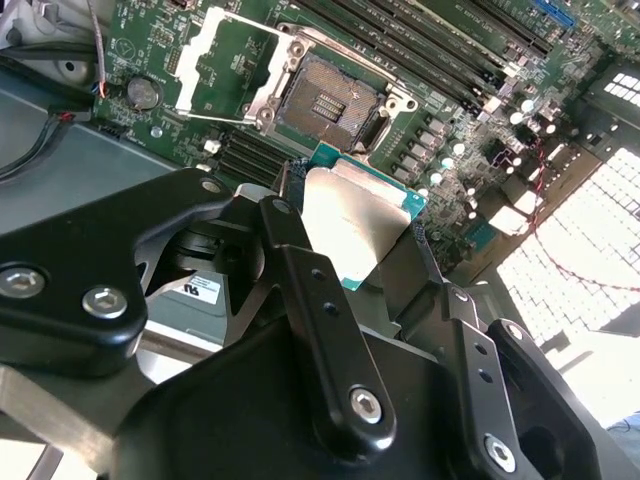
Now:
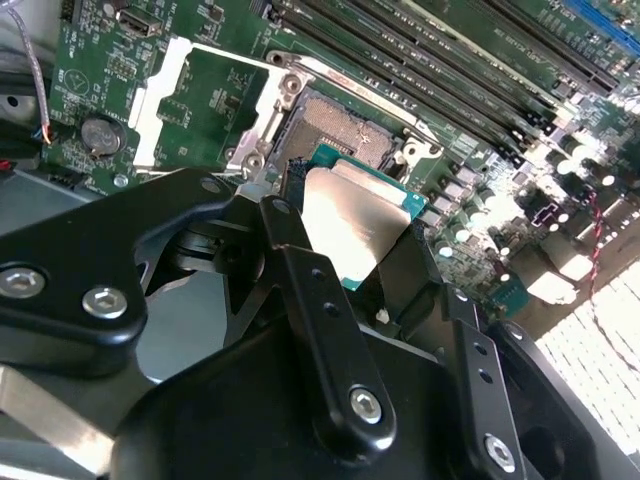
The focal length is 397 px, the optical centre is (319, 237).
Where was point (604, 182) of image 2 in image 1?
[547, 131]
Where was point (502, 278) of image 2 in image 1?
[470, 216]
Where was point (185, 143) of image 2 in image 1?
[210, 99]
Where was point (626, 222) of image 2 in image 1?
[567, 164]
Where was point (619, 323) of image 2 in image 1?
[557, 242]
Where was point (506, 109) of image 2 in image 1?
[467, 70]
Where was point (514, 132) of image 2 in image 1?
[474, 89]
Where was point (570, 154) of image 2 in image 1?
[520, 107]
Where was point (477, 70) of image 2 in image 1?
[443, 38]
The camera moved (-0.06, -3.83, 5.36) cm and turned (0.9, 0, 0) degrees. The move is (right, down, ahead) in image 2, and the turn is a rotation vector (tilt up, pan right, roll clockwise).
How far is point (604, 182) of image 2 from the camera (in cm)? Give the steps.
Same point in image 1: (547, 131)
Lens distortion: small
Without the rotation = (547, 131) rotated by (-0.9, 0, 0) degrees = (546, 138)
Parallax in x = 546 - 604 = -58 px
Pixels from centre = 546 - 319 = 227 px
Depth = (focal length · move right - pixels from centre · move ahead) / parallax = (397 · (-0.06) - 227 · 5.36) / (-58) = (-23.82 - 1216.72) / (-58) = -1240.54 / (-58) = 21.4 cm
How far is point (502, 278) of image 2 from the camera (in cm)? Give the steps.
Same point in image 1: (470, 216)
Lens distortion: small
Without the rotation = (470, 216) rotated by (-0.9, 0, 0) degrees = (470, 222)
Parallax in y = 222 - 278 = -56 px
Pixels from centre = 222 - 237 = -15 px
Depth = (focal length · move down - pixels from centre · move ahead) / parallax = (397 · (-3.83) - (-15) · 5.36) / (-56) = (-1520.51 - (-80.4)) / (-56) = -1440.11 / (-56) = 25.7 cm
